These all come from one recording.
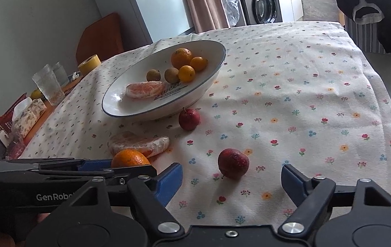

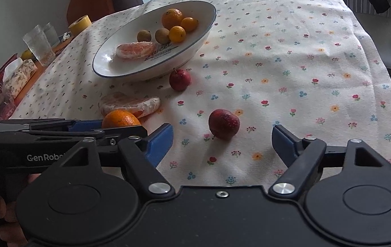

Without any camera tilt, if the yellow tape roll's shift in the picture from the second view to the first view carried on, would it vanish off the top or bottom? bottom
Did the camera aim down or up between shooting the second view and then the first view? up
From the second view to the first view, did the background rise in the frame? no
